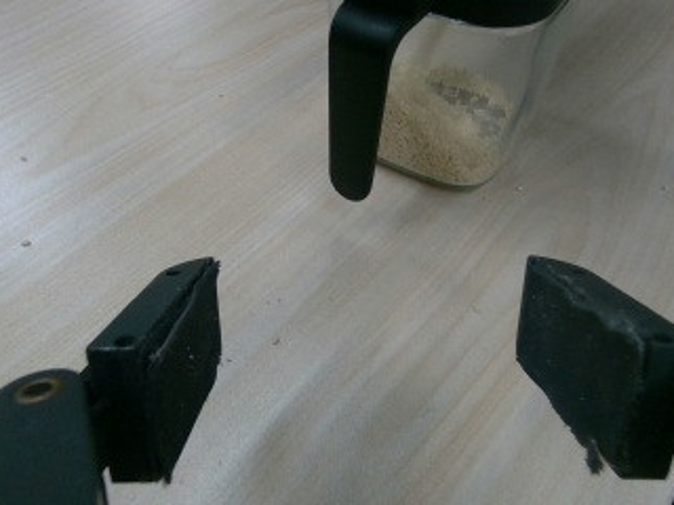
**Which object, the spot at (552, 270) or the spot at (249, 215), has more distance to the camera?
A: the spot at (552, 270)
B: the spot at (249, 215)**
B

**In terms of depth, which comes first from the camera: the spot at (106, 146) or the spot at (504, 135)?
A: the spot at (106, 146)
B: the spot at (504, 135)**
B

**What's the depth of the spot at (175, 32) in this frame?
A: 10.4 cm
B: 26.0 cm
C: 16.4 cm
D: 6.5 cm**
B

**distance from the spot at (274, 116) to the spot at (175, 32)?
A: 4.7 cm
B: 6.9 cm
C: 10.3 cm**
C

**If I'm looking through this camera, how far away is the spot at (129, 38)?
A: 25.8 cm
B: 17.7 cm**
A

